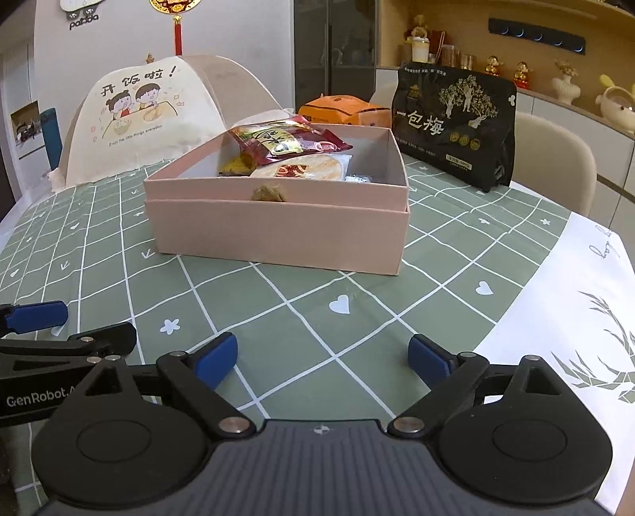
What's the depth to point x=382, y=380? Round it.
14 cm

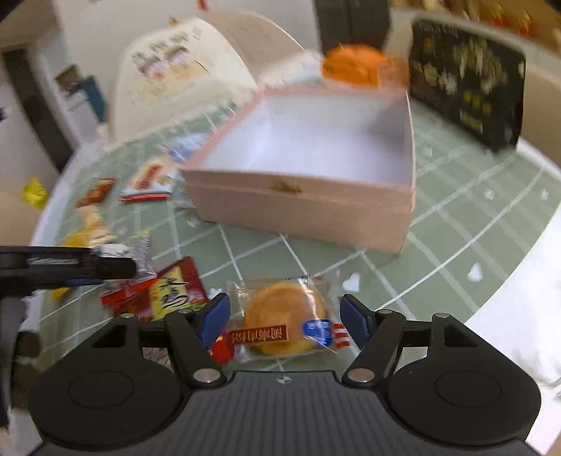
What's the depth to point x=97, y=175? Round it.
42 cm

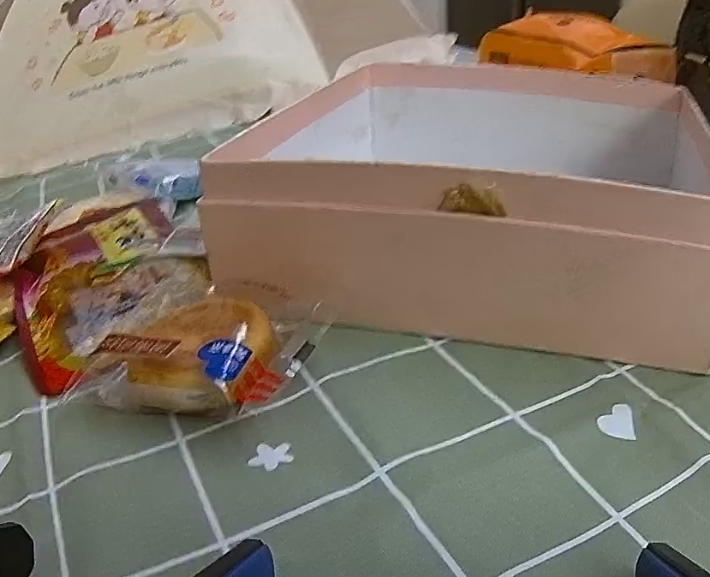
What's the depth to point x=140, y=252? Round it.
29 cm

